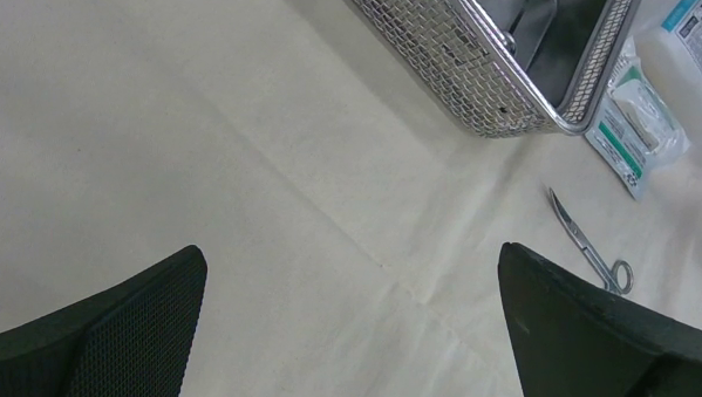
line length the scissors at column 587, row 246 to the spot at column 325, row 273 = 0.235 m
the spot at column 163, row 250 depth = 0.223 m
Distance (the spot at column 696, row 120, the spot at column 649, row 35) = 0.098 m
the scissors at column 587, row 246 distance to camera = 0.393 m
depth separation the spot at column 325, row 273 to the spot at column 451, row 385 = 0.041 m
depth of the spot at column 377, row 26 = 0.292 m
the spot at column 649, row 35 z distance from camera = 0.422 m
